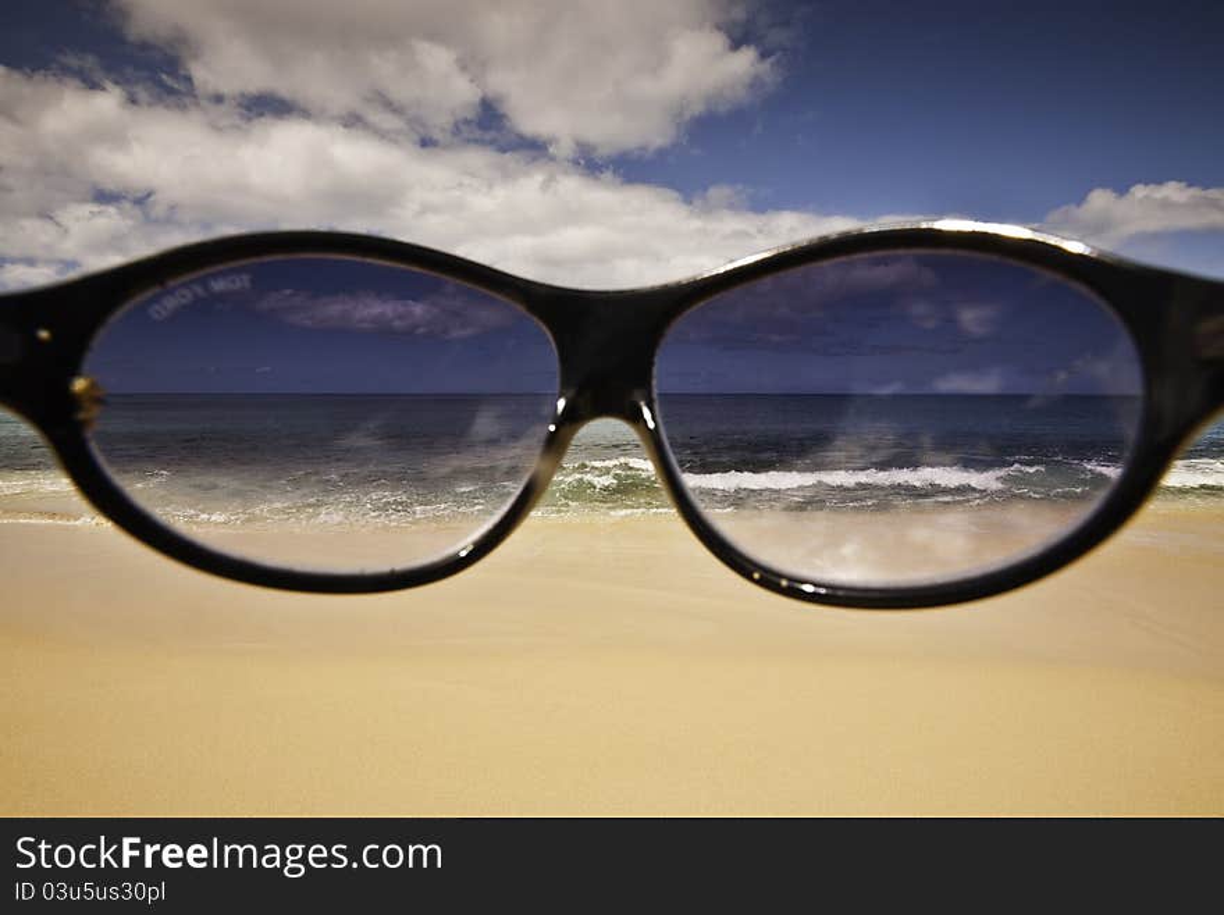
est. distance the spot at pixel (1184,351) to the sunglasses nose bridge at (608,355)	58 millimetres
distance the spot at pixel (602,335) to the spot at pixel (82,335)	54 millimetres
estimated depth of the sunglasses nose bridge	91 millimetres
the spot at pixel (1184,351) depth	77 millimetres
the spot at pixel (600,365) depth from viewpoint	92 millimetres
